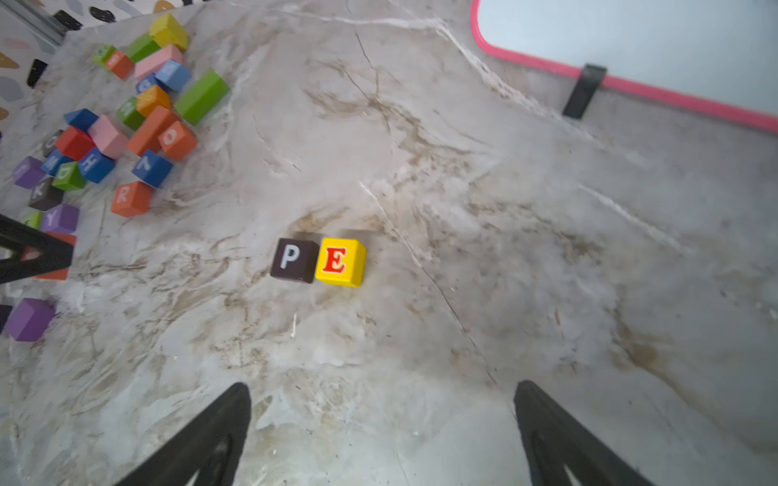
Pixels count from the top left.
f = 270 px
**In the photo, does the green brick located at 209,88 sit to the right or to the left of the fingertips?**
left

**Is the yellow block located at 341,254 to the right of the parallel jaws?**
no

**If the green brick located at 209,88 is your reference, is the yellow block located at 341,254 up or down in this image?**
down

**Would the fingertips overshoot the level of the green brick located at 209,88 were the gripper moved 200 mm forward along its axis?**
no

